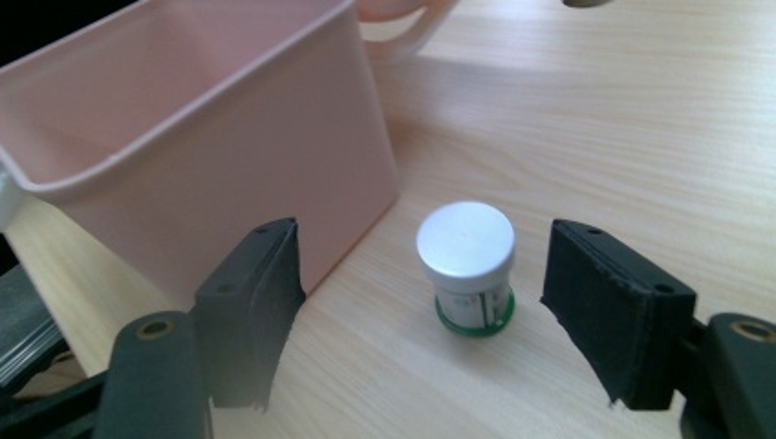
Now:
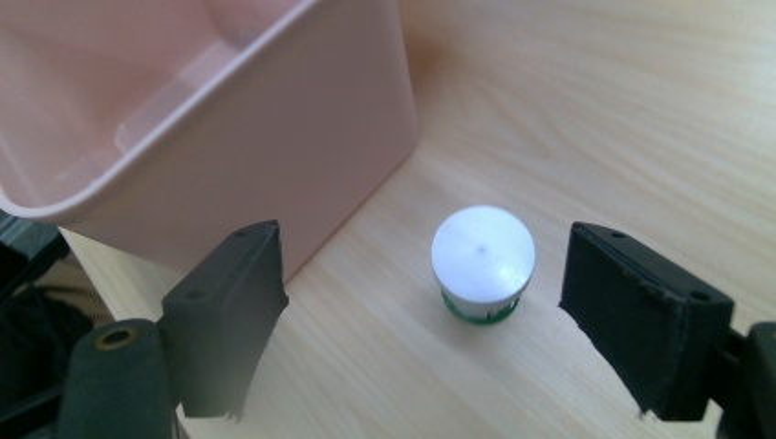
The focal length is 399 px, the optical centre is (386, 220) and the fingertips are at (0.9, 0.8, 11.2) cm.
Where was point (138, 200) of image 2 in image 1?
[143, 186]
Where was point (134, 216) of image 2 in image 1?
[137, 205]
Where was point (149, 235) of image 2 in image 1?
[148, 231]
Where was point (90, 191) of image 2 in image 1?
[103, 165]
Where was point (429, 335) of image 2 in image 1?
[427, 354]
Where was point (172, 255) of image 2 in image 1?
[171, 271]
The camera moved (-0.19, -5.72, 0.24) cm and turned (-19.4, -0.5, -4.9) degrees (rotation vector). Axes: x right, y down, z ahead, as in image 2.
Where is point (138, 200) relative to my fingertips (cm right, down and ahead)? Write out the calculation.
Match in image 1: (143, 186)
Lens distortion: small
With the camera's turn undone = (143, 186) rotated by (19.4, 0.5, 4.9) degrees = (133, 17)
Disparity in y = 17 - 200 = -183 px
Pixels from centre = 17 - 220 = -203 px
Depth = (focal length · move down - pixels from centre · move ahead) / disparity = (399 · (-5.72) - (-203) · 0.24) / (-183) = (-2282.28 - (-48.72)) / (-183) = -2233.56 / (-183) = 12.2 cm
Right of the camera = (x - centre x) · depth / focal length = (138 - 386) · 12.2 / 399 = -7.6 cm
Down from the camera = (y - centre y) · depth / focal length = (200 - 220) · 12.2 / 399 = -0.6 cm
From the fingertips = (right, down, depth) - fingertips = (-7.6, -0.6, 12.2) - (0.9, 0.8, 11.2) = (-8.5, -1.4, 1.0) cm
Between the fingers? no
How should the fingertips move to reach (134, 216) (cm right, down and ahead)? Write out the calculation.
Match in image 1: (137, 205)
Lens distortion: small
With the camera's turn undone = (137, 205) rotated by (19.4, 0.5, 4.9) degrees = (130, 39)
Disparity in y = 39 - 216 = -177 px
Pixels from centre = 39 - 220 = -181 px
Depth = (focal length · move down - pixels from centre · move ahead) / disparity = (399 · (-5.72) - (-181) · 0.24) / (-177) = (-2282.28 - (-43.44)) / (-177) = -2238.84 / (-177) = 12.6 cm
Right of the camera = (x - centre x) · depth / focal length = (134 - 386) · 12.6 / 399 = -8.0 cm
Down from the camera = (y - centre y) · depth / focal length = (216 - 220) · 12.6 / 399 = -0.1 cm
From the fingertips = (right, down, depth) - fingertips = (-8.0, -0.1, 12.6) - (0.9, 0.8, 11.2) = (-8.9, -0.9, 1.4) cm
Between the fingers? no
